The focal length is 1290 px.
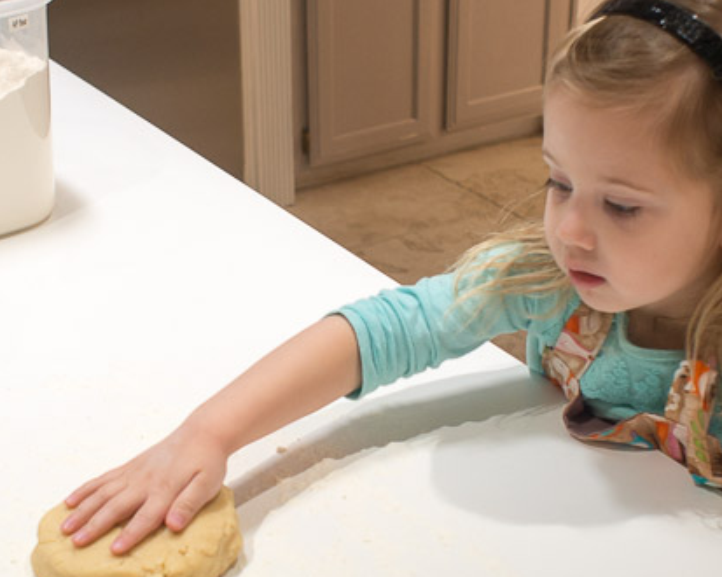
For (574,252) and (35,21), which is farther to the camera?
(35,21)

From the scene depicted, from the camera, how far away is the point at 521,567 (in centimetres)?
80

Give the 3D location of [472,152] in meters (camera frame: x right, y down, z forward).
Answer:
(0.30, -0.36, 3.43)

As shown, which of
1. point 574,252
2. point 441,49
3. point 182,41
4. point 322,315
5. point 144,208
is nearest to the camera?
point 574,252

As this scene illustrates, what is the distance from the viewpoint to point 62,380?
3.27 ft

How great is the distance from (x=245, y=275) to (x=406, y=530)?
14.9 inches

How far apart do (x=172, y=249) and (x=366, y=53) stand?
1964mm

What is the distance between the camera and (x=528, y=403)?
3.21ft

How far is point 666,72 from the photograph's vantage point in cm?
83

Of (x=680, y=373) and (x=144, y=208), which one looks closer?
(x=680, y=373)

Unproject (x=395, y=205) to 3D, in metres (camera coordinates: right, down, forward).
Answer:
(0.09, -0.20, 3.17)

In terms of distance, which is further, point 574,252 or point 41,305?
point 41,305

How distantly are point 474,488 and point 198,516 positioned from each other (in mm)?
192

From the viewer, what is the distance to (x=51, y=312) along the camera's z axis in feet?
3.59

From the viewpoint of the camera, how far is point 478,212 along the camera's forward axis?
313 centimetres

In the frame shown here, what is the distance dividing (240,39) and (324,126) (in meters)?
0.44

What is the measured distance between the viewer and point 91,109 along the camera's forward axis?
1521 millimetres

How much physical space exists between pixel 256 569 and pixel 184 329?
1.00 feet

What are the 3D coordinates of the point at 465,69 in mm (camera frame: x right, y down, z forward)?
(264, -552, 3253)

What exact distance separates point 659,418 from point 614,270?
122 mm

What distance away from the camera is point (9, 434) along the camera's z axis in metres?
0.93

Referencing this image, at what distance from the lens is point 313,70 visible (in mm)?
3022

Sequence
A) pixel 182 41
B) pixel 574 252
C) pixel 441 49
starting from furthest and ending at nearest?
pixel 441 49 > pixel 182 41 > pixel 574 252
